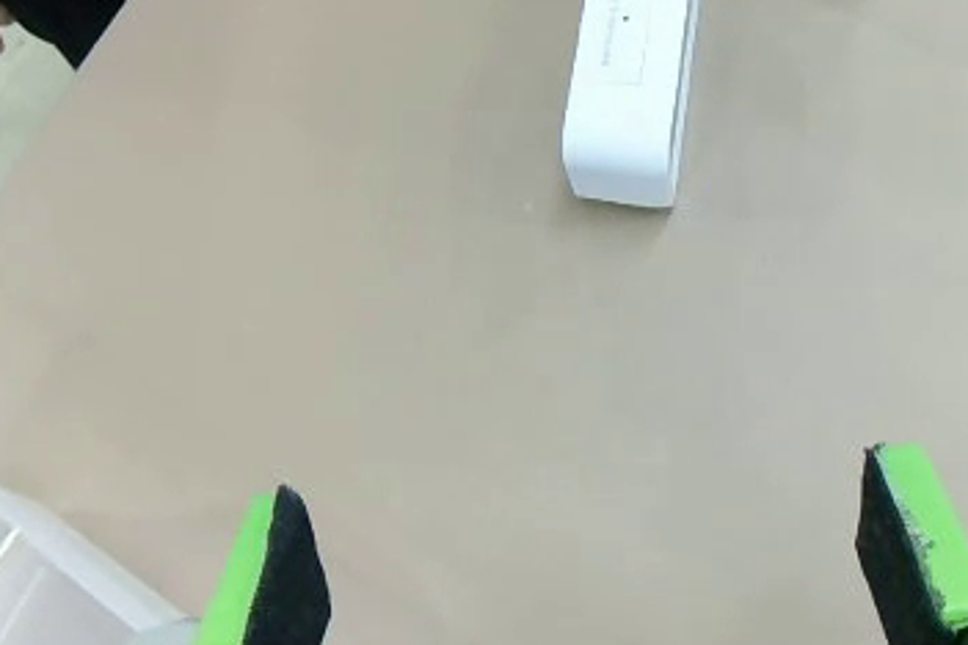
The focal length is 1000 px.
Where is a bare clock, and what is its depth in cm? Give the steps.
Pixel: (632, 64)
Edge pixels: (575, 53), (690, 64)
Size in pixels = √((690 - 575)² + (64 - 53)²) = 116 px
Actual size ≈ 5.2 cm
Depth = focal length · actual size / size in pixels = 1000 · 5.2 / 116 = 44.8 cm
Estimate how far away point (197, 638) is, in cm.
10.3
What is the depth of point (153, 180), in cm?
52.8
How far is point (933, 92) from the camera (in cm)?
48.9
